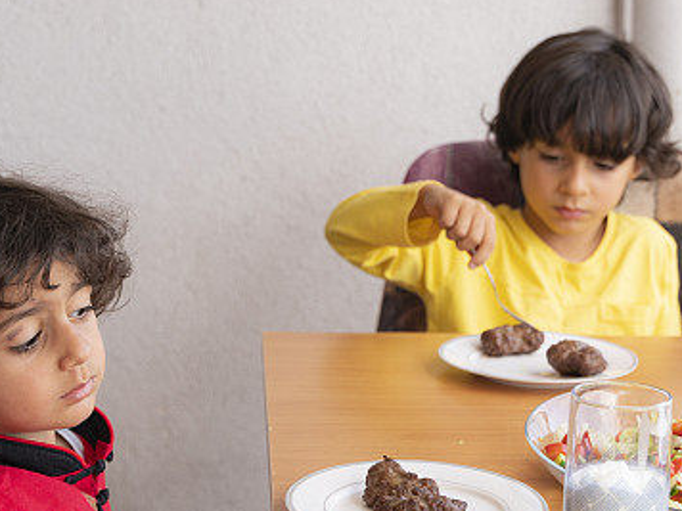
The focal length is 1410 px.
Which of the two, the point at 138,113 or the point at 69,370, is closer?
the point at 69,370

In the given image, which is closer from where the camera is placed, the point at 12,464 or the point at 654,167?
the point at 12,464

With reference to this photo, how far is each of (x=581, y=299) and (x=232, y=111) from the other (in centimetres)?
75

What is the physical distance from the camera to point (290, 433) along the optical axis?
147 centimetres

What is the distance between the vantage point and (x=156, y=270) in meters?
2.58

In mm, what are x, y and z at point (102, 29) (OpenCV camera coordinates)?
(-418, -394, 2502)

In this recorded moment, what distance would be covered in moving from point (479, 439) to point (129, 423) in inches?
50.6

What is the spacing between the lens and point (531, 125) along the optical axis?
2.11m

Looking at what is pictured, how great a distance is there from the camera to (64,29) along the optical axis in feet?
8.17

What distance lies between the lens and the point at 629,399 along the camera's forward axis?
3.42ft

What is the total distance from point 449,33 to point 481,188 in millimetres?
430

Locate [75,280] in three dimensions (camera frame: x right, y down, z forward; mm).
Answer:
(-252, 24, 1343)

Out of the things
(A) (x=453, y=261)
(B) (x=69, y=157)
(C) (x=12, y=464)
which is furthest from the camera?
(B) (x=69, y=157)

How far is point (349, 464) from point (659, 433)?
39 centimetres

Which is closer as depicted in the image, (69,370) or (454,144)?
(69,370)

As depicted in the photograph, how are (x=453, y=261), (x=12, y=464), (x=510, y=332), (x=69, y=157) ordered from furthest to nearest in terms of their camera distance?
1. (x=69, y=157)
2. (x=453, y=261)
3. (x=510, y=332)
4. (x=12, y=464)

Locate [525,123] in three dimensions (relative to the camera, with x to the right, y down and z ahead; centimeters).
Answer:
(28, -20, 213)

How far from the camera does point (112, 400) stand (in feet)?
8.53

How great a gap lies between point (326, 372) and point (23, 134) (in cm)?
102

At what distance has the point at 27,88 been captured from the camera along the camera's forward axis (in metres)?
2.50

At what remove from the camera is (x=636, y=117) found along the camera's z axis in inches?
83.0

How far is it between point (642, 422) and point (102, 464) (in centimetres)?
61

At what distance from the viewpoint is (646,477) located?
1043 mm
